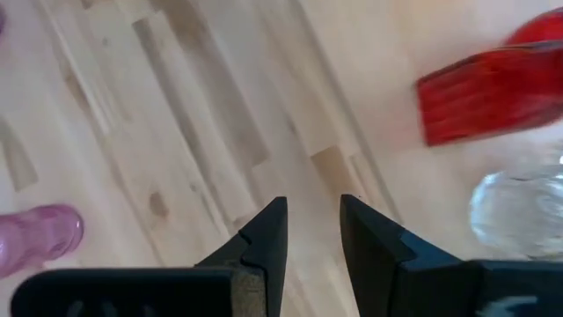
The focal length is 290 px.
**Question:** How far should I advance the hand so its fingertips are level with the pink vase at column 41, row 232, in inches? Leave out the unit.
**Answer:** 6.0

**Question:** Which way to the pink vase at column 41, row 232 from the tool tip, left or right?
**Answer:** left

